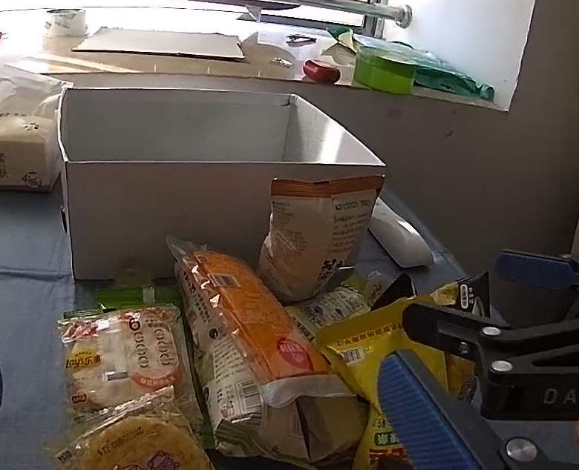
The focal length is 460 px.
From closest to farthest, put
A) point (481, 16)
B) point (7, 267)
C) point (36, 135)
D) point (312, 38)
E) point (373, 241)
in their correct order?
point (7, 267)
point (36, 135)
point (373, 241)
point (481, 16)
point (312, 38)

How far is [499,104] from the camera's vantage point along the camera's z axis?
81.8 cm

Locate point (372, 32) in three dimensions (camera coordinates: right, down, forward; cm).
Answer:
(25.5, -56.2, 119.1)

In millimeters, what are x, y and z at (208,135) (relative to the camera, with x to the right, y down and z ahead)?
(-99, -124, 554)

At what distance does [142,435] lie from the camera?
0.741 feet

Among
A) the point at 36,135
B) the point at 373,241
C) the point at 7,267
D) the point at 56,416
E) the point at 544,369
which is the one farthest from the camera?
the point at 373,241

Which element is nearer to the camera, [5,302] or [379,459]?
[379,459]

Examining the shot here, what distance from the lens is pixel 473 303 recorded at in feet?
1.003

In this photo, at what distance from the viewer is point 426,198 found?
33.19 inches

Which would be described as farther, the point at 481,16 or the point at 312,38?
the point at 312,38

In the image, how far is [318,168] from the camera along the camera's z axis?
1.323 feet

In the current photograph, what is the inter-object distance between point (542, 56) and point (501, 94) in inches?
4.78

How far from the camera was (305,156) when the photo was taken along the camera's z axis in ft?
1.828

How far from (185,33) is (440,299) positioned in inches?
28.51

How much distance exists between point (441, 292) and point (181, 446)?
7.97 inches

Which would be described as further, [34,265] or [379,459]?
[34,265]

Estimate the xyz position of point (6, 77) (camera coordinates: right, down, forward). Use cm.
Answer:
(-34.3, -19.9, 46.3)

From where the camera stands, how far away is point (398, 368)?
0.108m

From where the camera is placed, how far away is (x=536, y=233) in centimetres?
102.5

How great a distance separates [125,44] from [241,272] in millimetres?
534

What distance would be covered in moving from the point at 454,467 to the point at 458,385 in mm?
241

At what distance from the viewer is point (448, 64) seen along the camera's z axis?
0.951 meters

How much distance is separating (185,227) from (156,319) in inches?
4.34
